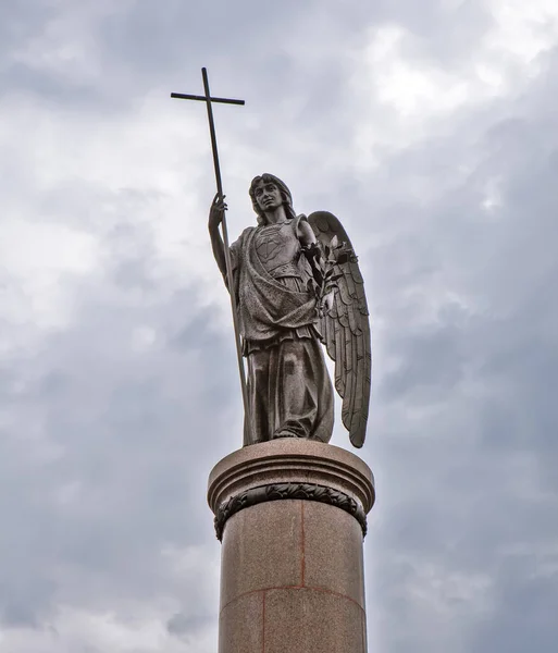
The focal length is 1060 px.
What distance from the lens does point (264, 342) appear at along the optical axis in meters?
12.0

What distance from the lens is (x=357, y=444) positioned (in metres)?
12.8

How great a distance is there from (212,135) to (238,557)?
16.7ft

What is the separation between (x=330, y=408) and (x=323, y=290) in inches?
63.1

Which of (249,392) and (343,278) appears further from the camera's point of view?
(343,278)

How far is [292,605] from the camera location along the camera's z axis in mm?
9664

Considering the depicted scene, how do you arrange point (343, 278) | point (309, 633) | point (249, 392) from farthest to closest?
point (343, 278), point (249, 392), point (309, 633)

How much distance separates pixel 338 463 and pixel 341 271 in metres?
4.02

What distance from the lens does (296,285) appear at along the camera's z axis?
486 inches

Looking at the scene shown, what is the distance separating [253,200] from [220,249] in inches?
38.2

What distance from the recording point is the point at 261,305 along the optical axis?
12180 millimetres

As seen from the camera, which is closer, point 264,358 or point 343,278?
point 264,358

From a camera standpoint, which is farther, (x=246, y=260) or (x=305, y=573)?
(x=246, y=260)

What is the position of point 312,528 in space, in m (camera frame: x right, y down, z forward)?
(0.33, 1.95, 10.20)

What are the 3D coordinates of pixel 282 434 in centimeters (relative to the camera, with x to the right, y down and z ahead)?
(3, 116, 1128)

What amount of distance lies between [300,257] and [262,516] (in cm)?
366

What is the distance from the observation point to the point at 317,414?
38.3 feet

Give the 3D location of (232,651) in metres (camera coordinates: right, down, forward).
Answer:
(-0.43, 2.98, 9.70)

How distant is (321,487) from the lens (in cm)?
1046

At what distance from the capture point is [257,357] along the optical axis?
39.5 ft

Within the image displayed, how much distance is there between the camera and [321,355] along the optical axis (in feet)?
39.7

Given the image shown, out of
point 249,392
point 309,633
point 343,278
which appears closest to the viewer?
point 309,633

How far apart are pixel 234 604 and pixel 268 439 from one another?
2.19m
